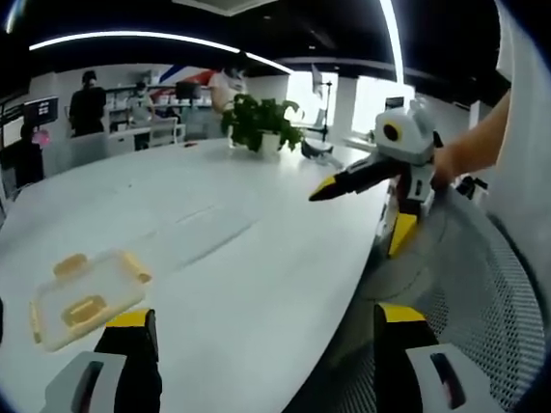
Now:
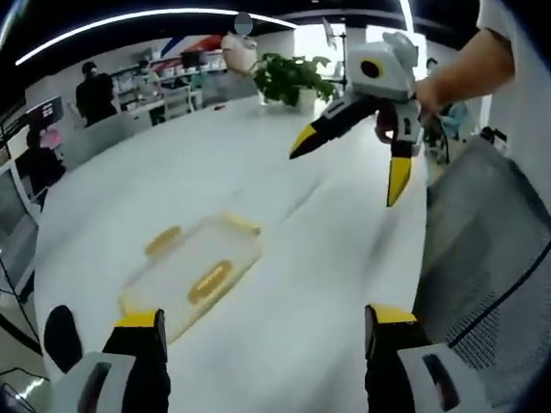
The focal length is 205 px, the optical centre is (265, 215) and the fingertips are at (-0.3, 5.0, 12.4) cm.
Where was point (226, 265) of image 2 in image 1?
[99, 301]
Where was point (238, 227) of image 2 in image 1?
[131, 269]
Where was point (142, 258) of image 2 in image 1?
[52, 275]
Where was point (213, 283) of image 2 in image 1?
[85, 312]
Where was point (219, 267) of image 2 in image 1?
[90, 301]
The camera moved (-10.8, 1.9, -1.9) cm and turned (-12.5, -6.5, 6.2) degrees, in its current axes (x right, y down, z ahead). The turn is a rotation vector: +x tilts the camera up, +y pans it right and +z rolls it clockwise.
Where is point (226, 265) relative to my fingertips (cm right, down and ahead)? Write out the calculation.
Match in image 1: (99, 301)
Lens distortion: too large to triangulate
Estimated depth ≈ 20.2 cm
Right of the camera ≈ -4.0 cm
Down from the camera ≈ 5.1 cm
Offset = (right, down, depth) - fingertips = (-4.0, 5.1, 20.2) - (-0.3, 5.0, 12.4) = (-3.7, 0.1, 7.8) cm
Would closing now pinch that exact spot? no
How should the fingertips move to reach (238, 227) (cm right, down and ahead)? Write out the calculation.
Match in image 1: (131, 269)
Lens distortion: too large to triangulate
Estimated depth ≈ 27.6 cm
Right of the camera = (x - centre x) · depth / focal length = (238 - 265) · 27.6 / 205 = -3.6 cm
Down from the camera = (y - centre y) · depth / focal length = (227 - 215) · 27.6 / 205 = 1.6 cm
Offset = (right, down, depth) - fingertips = (-3.6, 1.6, 27.6) - (-0.3, 5.0, 12.4) = (-3.3, -3.4, 15.2) cm
Would closing now pinch that exact spot? no
